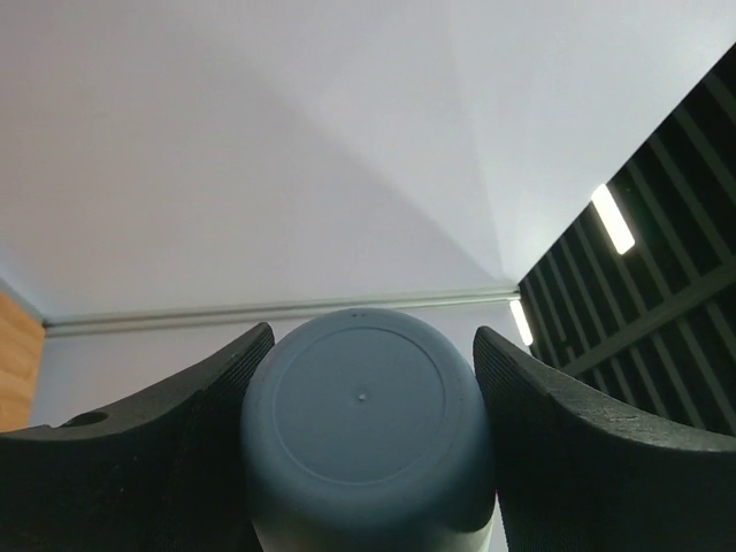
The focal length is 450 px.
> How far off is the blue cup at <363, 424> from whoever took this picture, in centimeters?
Its depth is about 9.6 cm.
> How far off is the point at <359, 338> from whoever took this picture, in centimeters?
Its depth is about 10.9 cm.
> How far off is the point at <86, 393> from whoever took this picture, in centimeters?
Its depth is about 77.3 cm.
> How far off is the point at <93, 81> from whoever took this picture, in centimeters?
Its depth is about 42.1 cm.
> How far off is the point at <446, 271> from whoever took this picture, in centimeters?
Its depth is about 90.7 cm.
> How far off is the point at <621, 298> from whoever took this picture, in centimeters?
Its depth is about 217.8 cm.
